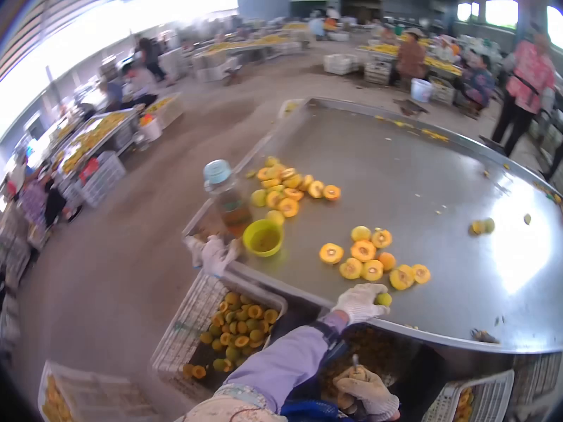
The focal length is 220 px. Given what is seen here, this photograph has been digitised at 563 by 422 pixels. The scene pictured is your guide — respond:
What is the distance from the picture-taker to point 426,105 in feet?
5.916

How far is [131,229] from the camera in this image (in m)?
1.889

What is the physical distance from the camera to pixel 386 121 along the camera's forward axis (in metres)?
1.013

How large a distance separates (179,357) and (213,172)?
2.538 ft

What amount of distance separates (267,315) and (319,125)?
37.03 inches

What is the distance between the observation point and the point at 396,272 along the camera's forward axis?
0.524m

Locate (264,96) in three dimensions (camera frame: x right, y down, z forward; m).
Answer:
(-0.224, -1.409, 2.382)

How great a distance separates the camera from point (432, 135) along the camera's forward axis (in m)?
0.936

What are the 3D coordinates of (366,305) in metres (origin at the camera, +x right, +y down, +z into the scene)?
(0.187, 0.211, 0.421)

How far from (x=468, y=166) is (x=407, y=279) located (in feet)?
2.777

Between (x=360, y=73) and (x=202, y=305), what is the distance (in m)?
3.230

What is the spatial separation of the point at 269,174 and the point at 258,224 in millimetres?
246

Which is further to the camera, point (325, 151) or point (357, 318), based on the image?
point (325, 151)

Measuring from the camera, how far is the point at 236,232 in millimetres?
725

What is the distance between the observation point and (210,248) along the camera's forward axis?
592 millimetres

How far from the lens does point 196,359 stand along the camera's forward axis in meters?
0.774

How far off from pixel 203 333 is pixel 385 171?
1.068 m

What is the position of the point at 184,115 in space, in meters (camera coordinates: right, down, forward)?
(-1.219, -1.183, 2.312)

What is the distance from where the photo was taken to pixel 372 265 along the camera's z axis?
1.797ft
